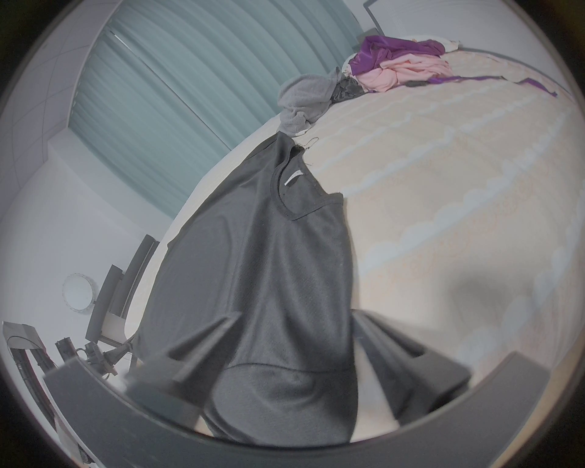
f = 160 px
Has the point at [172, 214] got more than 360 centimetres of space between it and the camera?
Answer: No
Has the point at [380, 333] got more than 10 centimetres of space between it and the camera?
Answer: No
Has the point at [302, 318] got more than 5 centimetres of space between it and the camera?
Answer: Yes
